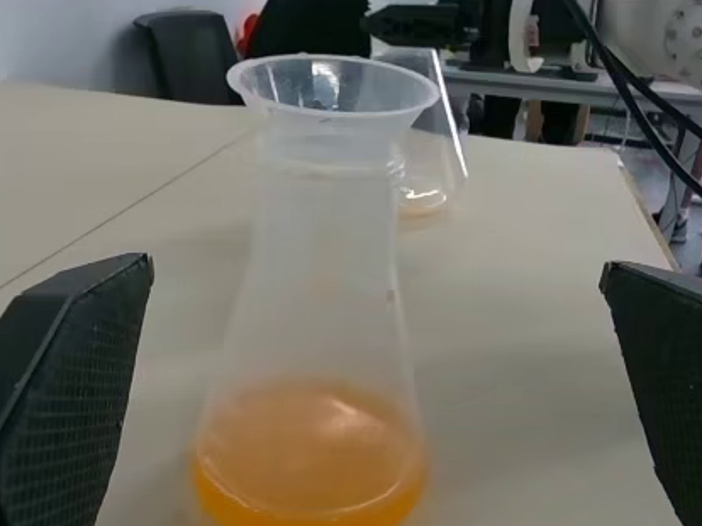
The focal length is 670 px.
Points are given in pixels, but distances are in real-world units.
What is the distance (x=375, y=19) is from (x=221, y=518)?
1.036ft

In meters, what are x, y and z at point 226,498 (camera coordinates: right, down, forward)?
(-0.045, 0.084, 0.240)

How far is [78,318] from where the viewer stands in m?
0.07

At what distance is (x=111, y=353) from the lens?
83 mm

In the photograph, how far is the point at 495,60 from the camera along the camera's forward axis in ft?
1.31

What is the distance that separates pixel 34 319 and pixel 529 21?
36.4 centimetres

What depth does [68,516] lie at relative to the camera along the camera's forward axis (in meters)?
0.07

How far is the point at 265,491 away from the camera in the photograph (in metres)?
0.24

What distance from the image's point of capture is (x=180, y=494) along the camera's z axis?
0.25m

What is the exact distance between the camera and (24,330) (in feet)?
0.23

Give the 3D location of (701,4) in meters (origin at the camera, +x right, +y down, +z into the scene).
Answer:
(0.176, -0.130, 0.333)

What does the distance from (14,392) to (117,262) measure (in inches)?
1.28

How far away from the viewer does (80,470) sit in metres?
0.07

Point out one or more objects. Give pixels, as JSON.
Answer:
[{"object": "funnel", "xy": [333, 94]}]
